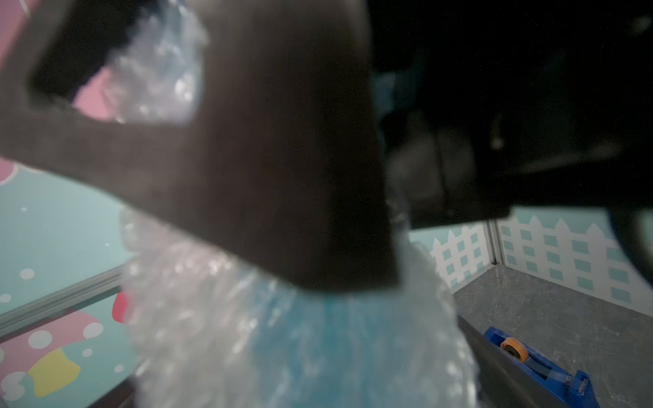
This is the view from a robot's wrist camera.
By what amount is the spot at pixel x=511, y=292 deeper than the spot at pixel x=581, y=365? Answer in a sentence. The range offset of the spot at pixel x=511, y=292 beyond the spot at pixel x=581, y=365 is 0.203 meters.
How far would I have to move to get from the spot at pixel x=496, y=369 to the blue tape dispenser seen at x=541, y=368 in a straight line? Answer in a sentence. The real-world distance between the spot at pixel x=496, y=369 and the blue tape dispenser seen at x=541, y=368 is approximately 0.519 meters.
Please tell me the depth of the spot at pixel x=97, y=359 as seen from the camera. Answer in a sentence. The spot at pixel x=97, y=359 is at a depth of 0.449 meters.
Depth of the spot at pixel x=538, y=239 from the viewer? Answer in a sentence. Along the camera's viewing axis, the spot at pixel x=538, y=239 is 0.662 meters out.
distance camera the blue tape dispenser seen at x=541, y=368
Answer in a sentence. The distance from the camera to the blue tape dispenser seen at x=541, y=368 is 0.394 meters.
